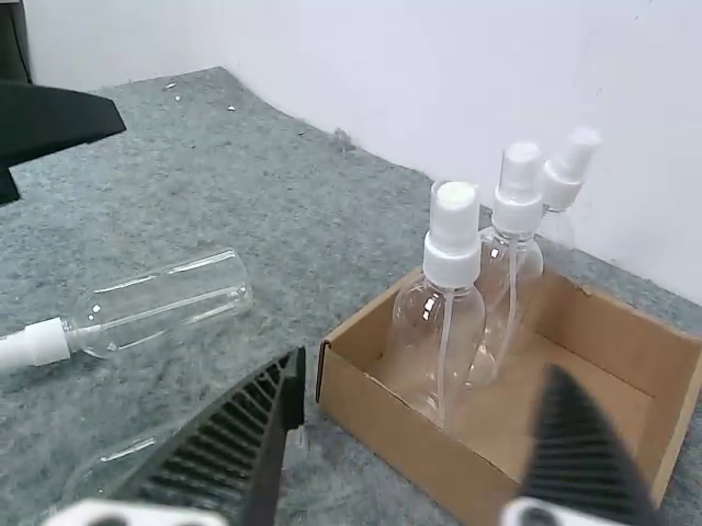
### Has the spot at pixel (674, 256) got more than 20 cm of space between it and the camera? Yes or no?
yes

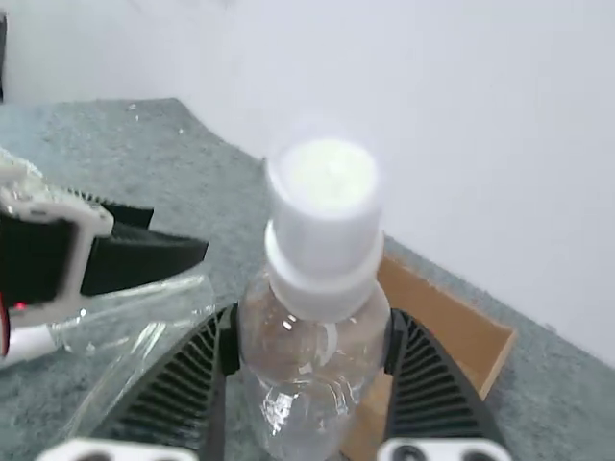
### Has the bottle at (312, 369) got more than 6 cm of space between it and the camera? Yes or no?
yes

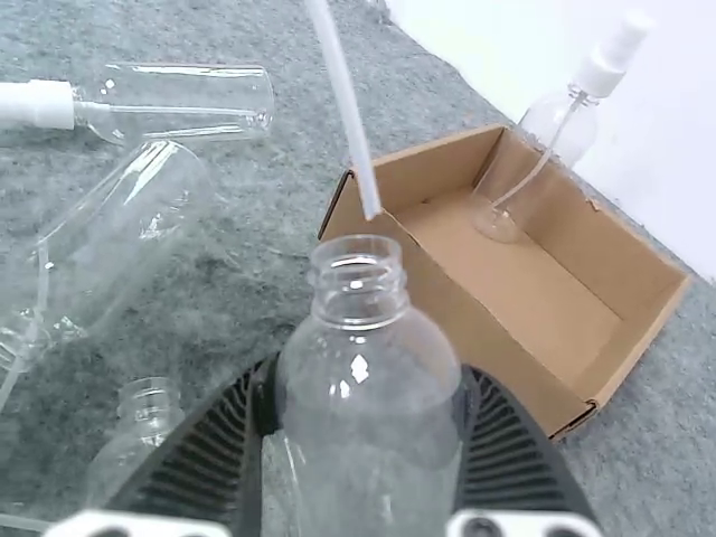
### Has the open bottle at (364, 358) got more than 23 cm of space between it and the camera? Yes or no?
no

